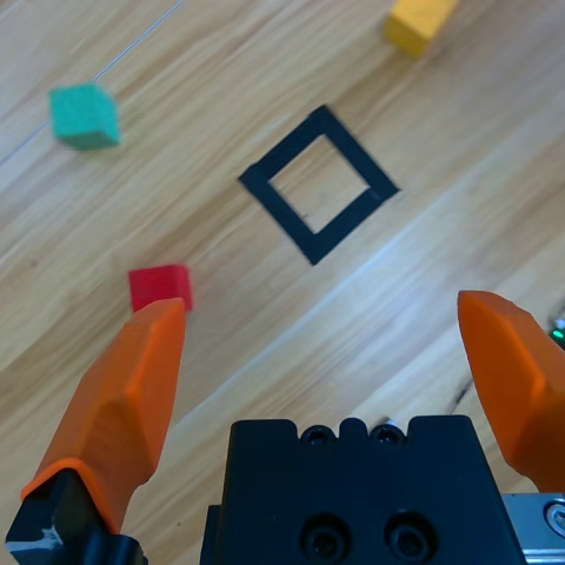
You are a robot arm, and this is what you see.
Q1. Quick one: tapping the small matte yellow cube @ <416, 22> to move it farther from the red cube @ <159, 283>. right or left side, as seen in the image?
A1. left

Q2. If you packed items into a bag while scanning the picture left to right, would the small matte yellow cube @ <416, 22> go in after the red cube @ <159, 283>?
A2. yes

